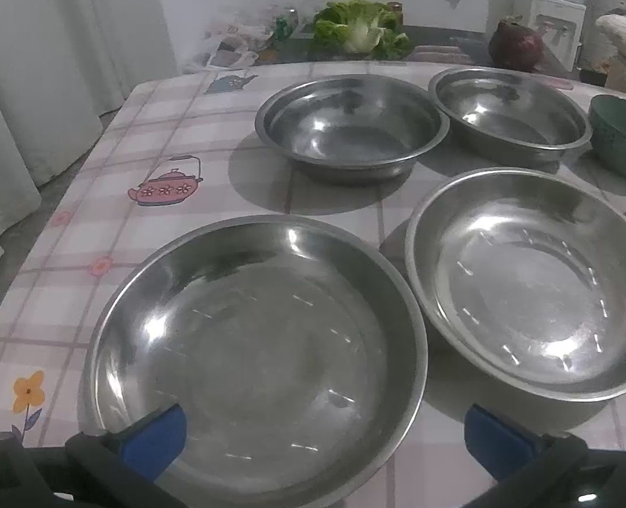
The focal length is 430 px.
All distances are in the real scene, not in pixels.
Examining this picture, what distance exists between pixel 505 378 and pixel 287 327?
0.14m

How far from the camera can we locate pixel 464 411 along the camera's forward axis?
0.728 ft

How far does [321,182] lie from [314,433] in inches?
8.33

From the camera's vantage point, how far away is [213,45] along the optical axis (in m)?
1.78

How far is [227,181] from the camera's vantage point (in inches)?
14.93

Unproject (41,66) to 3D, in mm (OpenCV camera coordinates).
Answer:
(-915, -668, 1156)

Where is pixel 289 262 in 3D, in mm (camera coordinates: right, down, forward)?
(-16, 6, 289)

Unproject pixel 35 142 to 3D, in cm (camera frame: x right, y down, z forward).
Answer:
(-92.0, -39.9, 119.5)

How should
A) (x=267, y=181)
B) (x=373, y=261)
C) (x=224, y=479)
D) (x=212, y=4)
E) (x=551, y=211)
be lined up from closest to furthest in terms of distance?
(x=224, y=479)
(x=373, y=261)
(x=551, y=211)
(x=267, y=181)
(x=212, y=4)

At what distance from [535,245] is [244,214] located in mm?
231

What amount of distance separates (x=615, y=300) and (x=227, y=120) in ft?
1.36

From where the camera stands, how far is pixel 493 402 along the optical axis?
0.22 metres

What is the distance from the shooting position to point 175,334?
27.1cm

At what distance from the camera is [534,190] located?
30.9 centimetres

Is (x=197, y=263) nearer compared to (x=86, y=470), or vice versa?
(x=86, y=470)

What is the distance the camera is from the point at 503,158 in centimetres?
35.6

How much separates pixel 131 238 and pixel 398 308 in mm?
229

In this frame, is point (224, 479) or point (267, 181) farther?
point (267, 181)

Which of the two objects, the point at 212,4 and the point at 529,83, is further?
the point at 212,4

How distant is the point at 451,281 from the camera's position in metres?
0.28

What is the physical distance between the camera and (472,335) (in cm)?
25.4

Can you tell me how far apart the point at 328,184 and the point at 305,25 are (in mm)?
650

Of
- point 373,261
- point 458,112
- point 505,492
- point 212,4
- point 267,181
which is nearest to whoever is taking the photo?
point 505,492
